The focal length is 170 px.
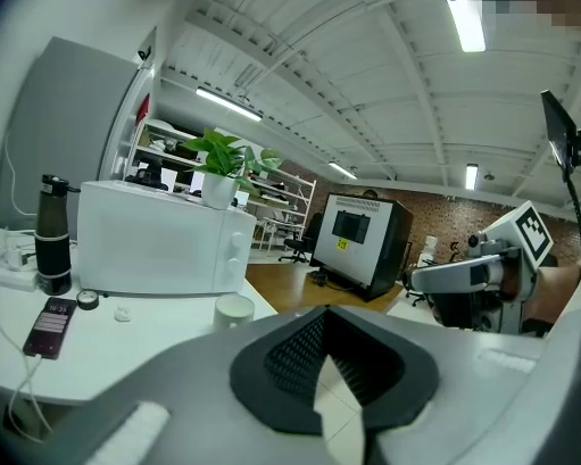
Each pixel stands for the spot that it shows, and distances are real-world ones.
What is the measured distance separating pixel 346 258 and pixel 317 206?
4.233 m

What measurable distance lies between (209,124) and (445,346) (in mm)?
4874

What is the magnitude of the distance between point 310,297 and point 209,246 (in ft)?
1.464

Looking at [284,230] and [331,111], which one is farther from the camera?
[284,230]

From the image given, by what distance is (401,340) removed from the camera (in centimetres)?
5.5

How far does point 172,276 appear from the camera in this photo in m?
0.412

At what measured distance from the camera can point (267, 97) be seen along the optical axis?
8.757 ft

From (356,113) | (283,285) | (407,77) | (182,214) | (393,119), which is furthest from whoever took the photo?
(356,113)

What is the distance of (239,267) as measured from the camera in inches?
20.50

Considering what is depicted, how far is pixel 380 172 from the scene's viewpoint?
168.65 inches

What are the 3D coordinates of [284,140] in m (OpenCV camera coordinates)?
(-0.204, -2.404, 4.186)

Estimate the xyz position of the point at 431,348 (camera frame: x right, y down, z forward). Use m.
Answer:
(0.050, 0.045, 0.044)

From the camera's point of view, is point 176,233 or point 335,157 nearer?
point 176,233

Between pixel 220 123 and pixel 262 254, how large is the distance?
3.132m

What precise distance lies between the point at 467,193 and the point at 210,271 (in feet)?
17.314

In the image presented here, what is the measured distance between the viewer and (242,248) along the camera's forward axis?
0.511 m

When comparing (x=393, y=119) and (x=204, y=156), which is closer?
(x=393, y=119)

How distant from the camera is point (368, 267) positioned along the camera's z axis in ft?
2.412

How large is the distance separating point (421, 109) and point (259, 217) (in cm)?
357.0

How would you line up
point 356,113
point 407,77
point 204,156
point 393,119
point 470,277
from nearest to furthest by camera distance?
point 470,277 < point 407,77 < point 393,119 < point 356,113 < point 204,156

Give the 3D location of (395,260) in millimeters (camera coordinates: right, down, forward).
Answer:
(557, 160, 811)

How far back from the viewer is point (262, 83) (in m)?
2.288

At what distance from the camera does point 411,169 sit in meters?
3.586
